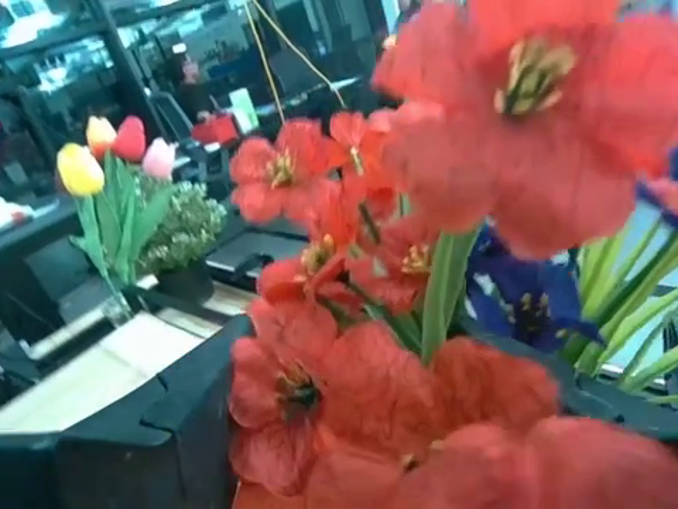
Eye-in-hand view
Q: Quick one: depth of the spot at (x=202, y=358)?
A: Its depth is about 8.0 centimetres.
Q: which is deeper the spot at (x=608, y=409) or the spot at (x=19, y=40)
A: The spot at (x=19, y=40) sits farther back.
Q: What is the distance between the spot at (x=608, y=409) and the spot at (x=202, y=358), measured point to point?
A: Close to 6.3 centimetres.
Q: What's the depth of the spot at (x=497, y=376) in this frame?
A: 7.7 centimetres or so.
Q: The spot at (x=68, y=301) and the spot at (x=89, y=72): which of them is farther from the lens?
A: The spot at (x=89, y=72) is further away.
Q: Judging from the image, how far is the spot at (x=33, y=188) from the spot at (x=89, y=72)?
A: They're about 196.9 centimetres apart.
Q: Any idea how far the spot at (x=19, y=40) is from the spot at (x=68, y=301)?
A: About 244.3 centimetres apart.
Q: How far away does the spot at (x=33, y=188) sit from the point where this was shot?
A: I'd say 136.9 centimetres.
